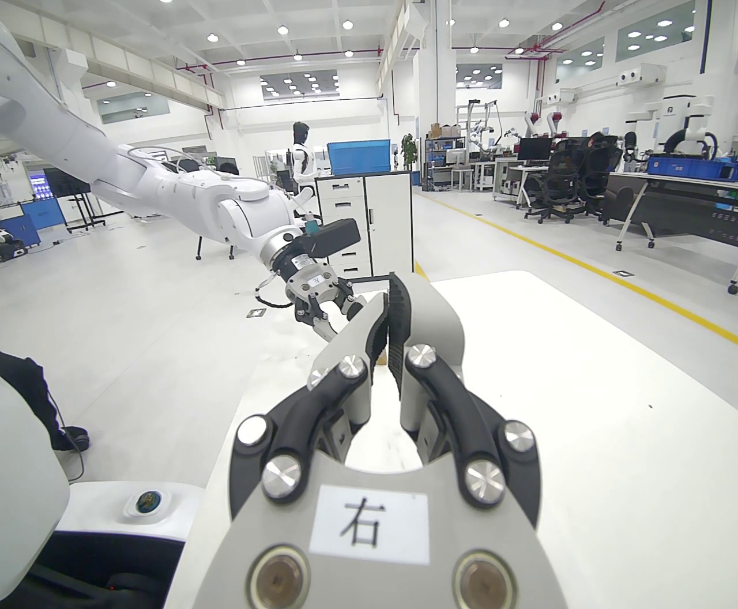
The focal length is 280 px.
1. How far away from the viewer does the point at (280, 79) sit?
Around 576 cm.
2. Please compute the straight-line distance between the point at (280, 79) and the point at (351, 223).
Around 730 cm.
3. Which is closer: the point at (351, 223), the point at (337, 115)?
The point at (351, 223).
